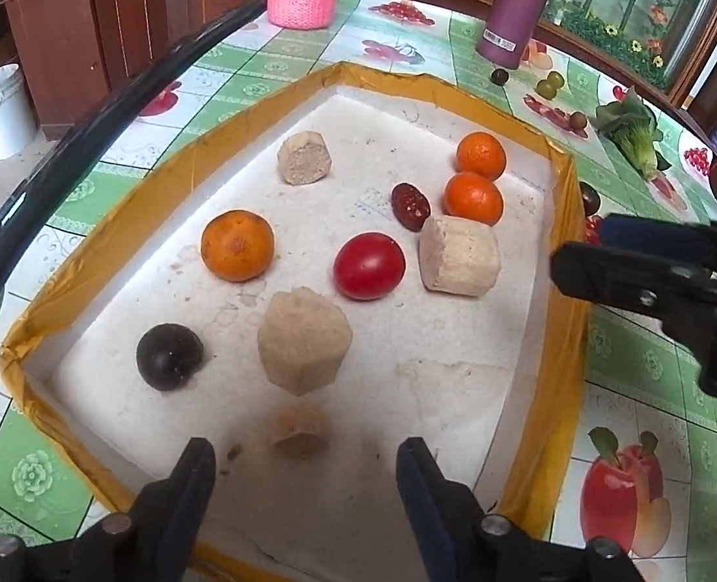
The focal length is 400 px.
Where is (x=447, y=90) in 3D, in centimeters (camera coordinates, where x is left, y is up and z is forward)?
(-6.7, 14.4, 25.7)

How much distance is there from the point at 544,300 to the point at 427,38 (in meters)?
0.42

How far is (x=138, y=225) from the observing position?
15.6 cm

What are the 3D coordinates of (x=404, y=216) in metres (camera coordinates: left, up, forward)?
(-0.025, 0.041, 0.215)

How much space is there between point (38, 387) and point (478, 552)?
15.4 centimetres

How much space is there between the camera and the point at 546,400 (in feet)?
0.46

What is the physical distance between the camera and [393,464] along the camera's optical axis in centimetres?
14.4

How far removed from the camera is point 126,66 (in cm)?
109.0

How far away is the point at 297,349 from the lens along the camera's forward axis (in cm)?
13.1

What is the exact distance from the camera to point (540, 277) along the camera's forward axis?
0.720ft

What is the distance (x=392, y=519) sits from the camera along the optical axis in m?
0.13

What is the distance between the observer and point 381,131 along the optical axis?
0.27 metres

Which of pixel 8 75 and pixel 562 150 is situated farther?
pixel 8 75

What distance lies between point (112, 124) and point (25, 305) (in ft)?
0.49

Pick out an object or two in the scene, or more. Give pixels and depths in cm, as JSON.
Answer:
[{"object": "dark plum", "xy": [168, 357], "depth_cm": 13.1}, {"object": "red tomato", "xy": [369, 267], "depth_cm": 17.0}, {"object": "red date", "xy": [409, 207], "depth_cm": 21.2}]

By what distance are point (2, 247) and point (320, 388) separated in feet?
0.62

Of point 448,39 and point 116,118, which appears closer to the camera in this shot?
point 116,118
